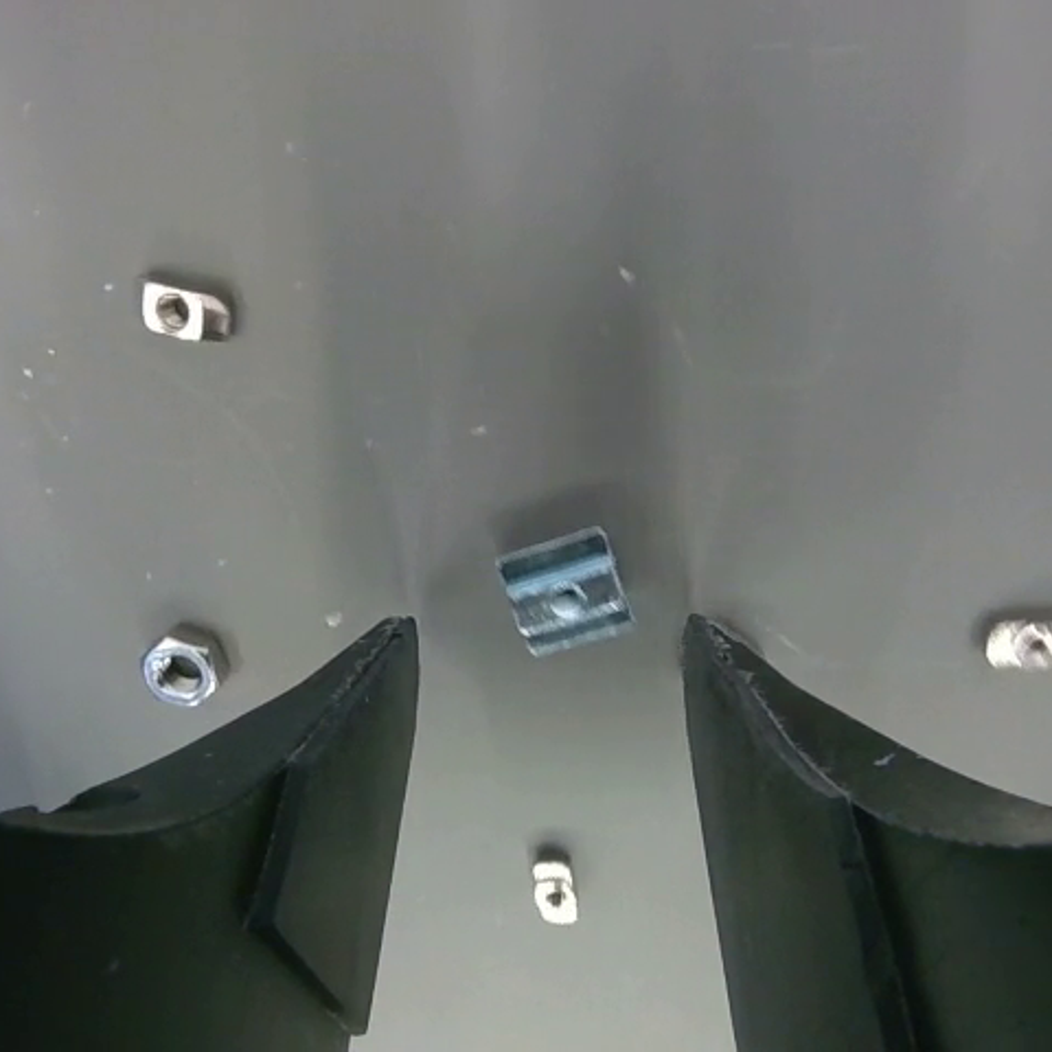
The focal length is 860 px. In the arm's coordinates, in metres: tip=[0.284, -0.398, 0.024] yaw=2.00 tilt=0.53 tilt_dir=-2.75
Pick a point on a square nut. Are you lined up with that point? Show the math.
Square nut: at (172, 312)
Spot straight below the gripper: (546, 621)
Error right in the image ≈ -0.059 m
Error up in the image ≈ 0.056 m
Image right, in the arm's axes = (cos(yaw), sin(yaw)) = (cos(2.00), sin(2.00)) = (-0.416, 0.909)
Image up, in the arm's axes = (-sin(yaw), cos(yaw)) = (-0.909, -0.416)
Move = error right × image right + error up × image up = -0.059 × (-0.416, 0.909) + 0.056 × (-0.909, -0.416) = (-0.026, -0.077) m
New position = tip + move = (0.284, -0.398) + (-0.026, -0.077) = (0.258, -0.475) m
Length of the move = √((-0.026)² + (-0.077)²) = 0.081 m
Lined up (within 0.02 m)? 0.081 ≥ 0.02, so no
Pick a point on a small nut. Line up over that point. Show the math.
Small nut: at (187, 667)
Spot straight below the gripper: (546, 621)
Error right in the image ≈ -0.069 m
Error up in the image ≈ -0.010 m
Image right, in the arm's axes = (cos(yaw), sin(yaw)) = (cos(2.00), sin(2.00)) = (-0.416, 0.909)
Image up, in the arm's axes = (-sin(yaw), cos(yaw)) = (-0.909, -0.416)
Move = error right × image right + error up × image up = -0.069 × (-0.416, 0.909) + (-0.010) × (-0.909, -0.416) = (0.038, -0.059) m
New position = tip + move = (0.284, -0.398) + (0.038, -0.059) = (0.322, -0.457) m
Length of the move = √(0.038² + (-0.059)²) = 0.070 m
Lined up before the move (within 0.02 m)? 0.070 ≥ 0.02, so no
